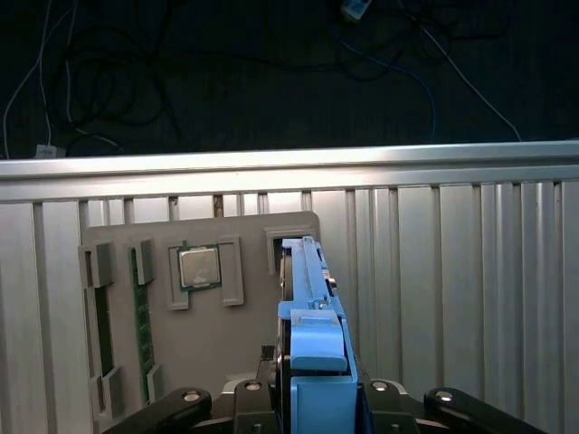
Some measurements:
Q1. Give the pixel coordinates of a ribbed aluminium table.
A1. (452, 270)

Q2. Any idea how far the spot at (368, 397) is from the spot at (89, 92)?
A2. Approx. 1318 mm.

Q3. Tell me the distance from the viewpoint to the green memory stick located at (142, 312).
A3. Approx. 301 mm.

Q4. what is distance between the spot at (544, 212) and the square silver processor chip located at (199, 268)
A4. Approx. 327 mm.

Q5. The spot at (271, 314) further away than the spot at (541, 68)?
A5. No.

